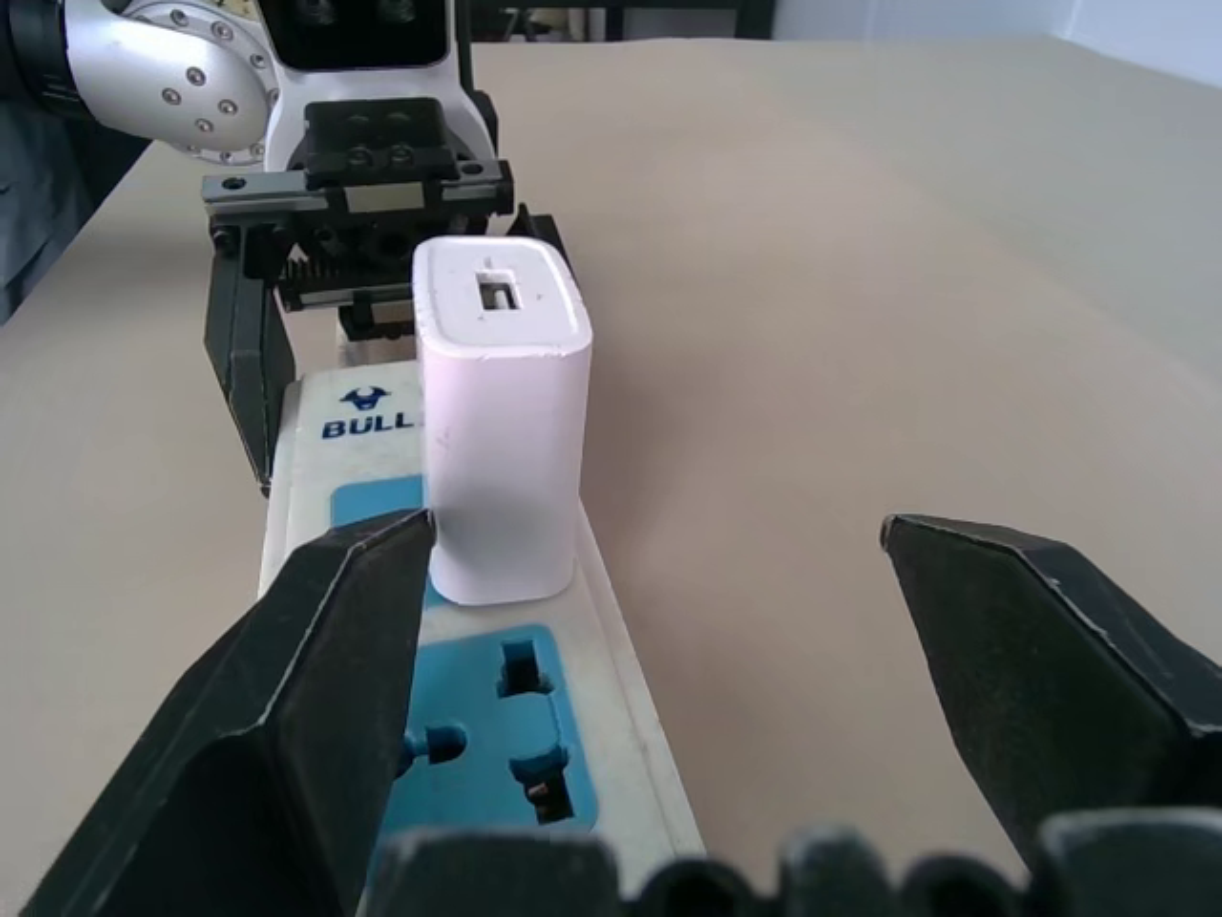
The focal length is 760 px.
What's the white charger at column 503, row 323's width? Answer in centimetres. Just the number.
Answer: 2.4
Report the depth value at the white charger at column 503, row 323. Answer in centimetres. Just the number.
Answer: 11.3
Actual length of the white charger at column 503, row 323, please. Answer in centimetres. Just the number.
Answer: 6.4
